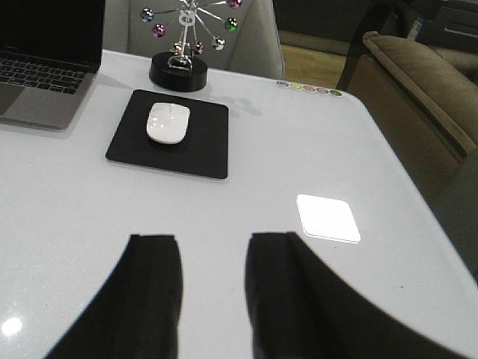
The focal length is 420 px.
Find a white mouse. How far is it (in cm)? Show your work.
Location: (166, 121)
Edge pixels: (148, 119), (187, 127)
Size in pixels = √((187 - 148)² + (127 - 119)²) = 40 px
True size ≈ 5.7 cm
Depth = focal length × true size / size in pixels = 420 × 5.7 / 40 = 59.9 cm
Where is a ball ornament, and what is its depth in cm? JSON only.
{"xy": [188, 21], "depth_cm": 69.1}
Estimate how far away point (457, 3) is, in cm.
159.7
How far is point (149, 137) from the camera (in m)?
0.579
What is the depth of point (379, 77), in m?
1.495
